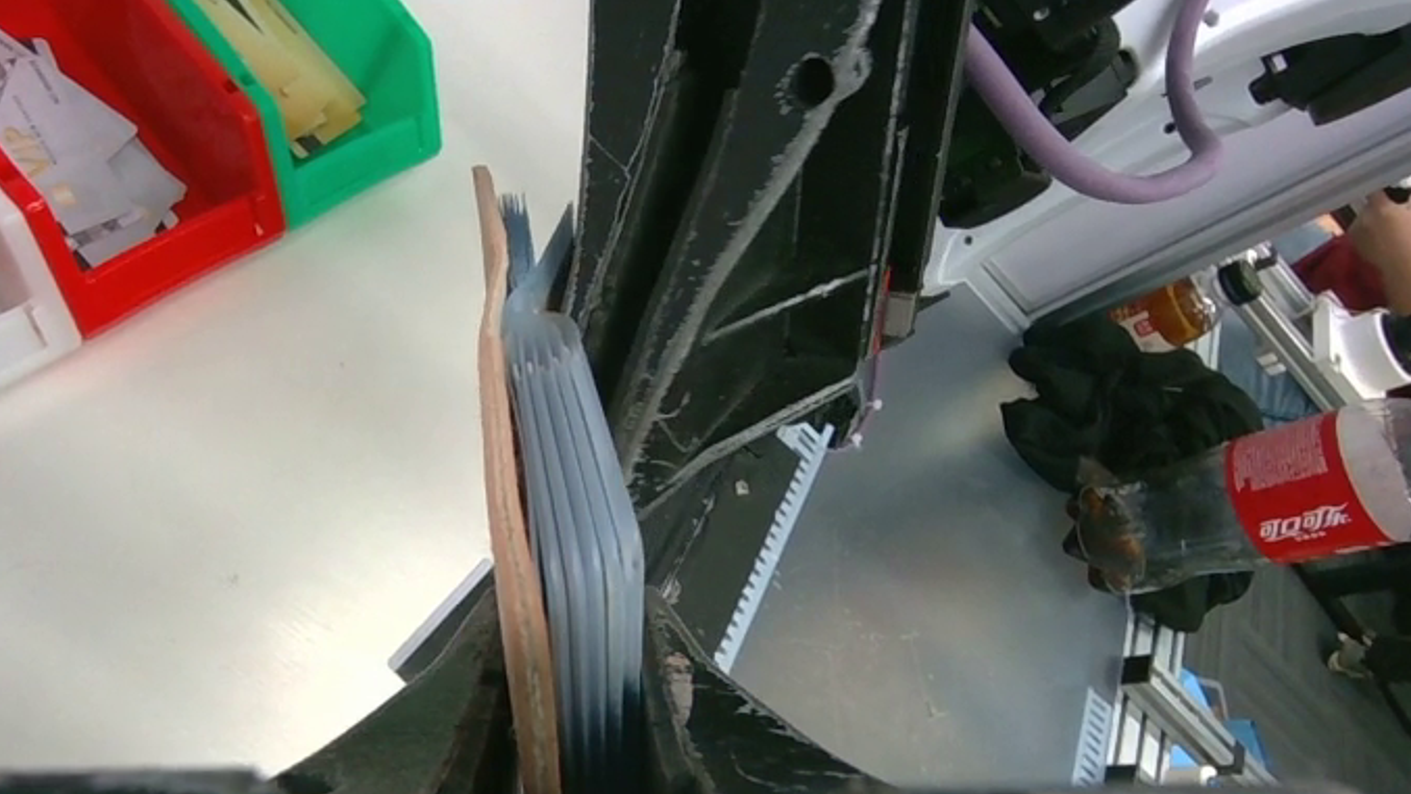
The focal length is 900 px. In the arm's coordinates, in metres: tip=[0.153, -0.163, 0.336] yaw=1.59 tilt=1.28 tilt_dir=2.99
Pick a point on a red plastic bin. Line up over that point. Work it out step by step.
Red plastic bin: at (134, 59)
Spot straight below the gripper: (238, 743)
Offset right in the picture ≈ -0.096 m
Offset up in the picture ≈ 0.323 m
Picture right, in the arm's axes = (cos(yaw), sin(yaw)) = (cos(1.59), sin(1.59)) = (-0.019, 1.000)
Picture up, in the arm's axes = (-sin(yaw), cos(yaw)) = (-1.000, -0.019)
Move = offset right * picture right + offset up * picture up = -0.096 * (-0.019, 1.000) + 0.323 * (-1.000, -0.019) = (-0.321, -0.102) m
Target = tip + move = (0.153, -0.163) + (-0.321, -0.102) = (-0.168, -0.265) m
Length of the move = sqrt((-0.321)^2 + (-0.102)^2) = 0.337 m
Lined up already (within 0.02 m)? 0.337 >= 0.02, so no
